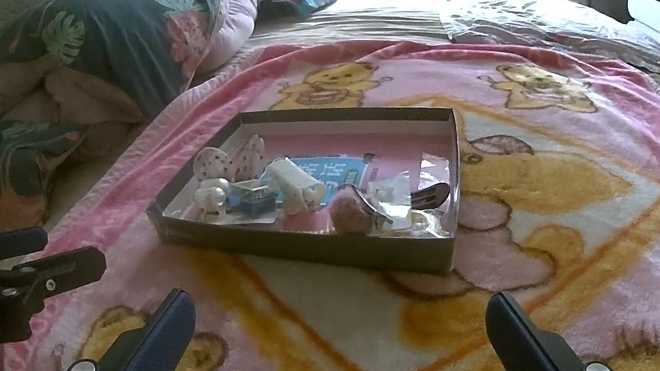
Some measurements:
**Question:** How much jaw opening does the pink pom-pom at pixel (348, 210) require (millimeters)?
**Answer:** About 30 mm across.

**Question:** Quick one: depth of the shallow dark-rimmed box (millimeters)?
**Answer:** 442 mm from the camera.

